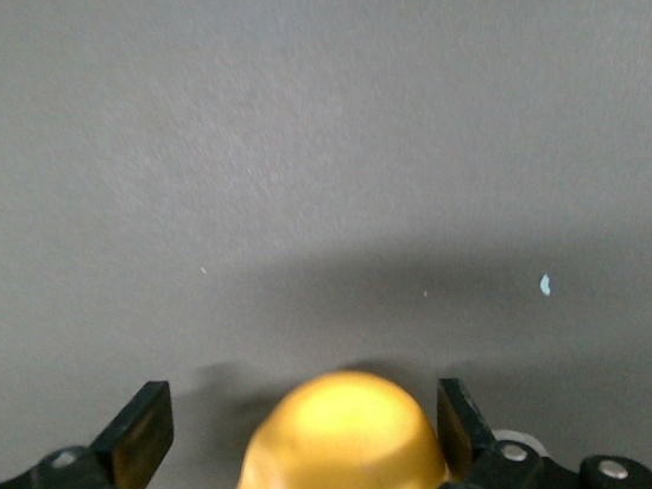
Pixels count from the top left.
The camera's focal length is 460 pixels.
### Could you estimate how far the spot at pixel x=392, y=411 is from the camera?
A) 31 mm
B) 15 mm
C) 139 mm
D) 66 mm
C

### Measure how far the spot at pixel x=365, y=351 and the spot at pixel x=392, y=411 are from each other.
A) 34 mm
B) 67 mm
A

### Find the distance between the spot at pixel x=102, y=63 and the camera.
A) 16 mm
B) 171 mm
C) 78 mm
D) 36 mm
B

